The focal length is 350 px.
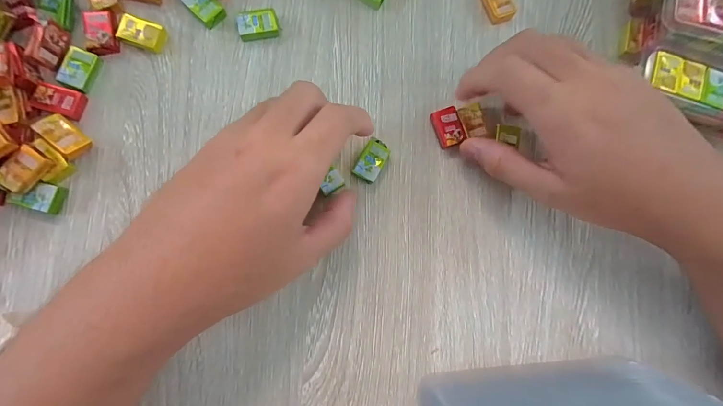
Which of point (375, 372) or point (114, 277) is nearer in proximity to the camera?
point (114, 277)

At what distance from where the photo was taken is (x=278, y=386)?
0.702 ft

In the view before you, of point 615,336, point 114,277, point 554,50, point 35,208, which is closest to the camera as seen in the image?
point 114,277

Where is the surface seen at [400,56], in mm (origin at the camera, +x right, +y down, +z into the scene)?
(27, -104, 246)

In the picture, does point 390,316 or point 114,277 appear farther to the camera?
point 390,316

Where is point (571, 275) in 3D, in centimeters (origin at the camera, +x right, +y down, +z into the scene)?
(14.3, 4.9, 23.6)

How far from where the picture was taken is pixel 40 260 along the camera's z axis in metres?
0.212

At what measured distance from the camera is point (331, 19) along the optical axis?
24.6cm

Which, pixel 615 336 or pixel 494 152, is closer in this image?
pixel 494 152

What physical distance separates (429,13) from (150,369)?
0.276 m

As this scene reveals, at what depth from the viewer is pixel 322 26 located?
0.245m

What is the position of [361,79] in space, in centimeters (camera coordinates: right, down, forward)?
(0.0, -8.7, 24.3)

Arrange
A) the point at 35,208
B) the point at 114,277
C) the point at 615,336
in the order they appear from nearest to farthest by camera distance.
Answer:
the point at 114,277, the point at 35,208, the point at 615,336

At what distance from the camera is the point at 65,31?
0.726ft

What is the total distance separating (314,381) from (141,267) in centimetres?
12.5

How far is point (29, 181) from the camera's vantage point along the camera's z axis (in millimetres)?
204

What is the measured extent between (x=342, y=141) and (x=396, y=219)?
7.6cm

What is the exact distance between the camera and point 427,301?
0.227 m

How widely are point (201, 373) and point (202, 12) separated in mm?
232

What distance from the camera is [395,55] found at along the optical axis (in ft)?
0.808

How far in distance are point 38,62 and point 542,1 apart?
34.7 centimetres

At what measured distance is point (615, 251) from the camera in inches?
9.45

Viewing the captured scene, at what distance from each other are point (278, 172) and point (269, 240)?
1.29 inches
